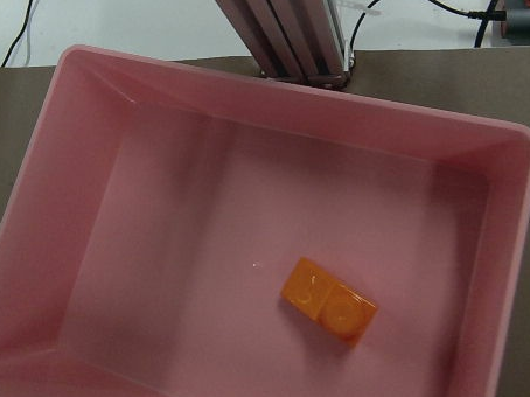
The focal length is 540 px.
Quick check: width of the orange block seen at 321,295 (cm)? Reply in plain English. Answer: A grasp on the orange block seen at 321,295 requires a jaw opening of about 3.1 cm.
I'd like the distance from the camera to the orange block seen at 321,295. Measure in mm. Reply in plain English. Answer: The distance from the camera to the orange block seen at 321,295 is 365 mm.
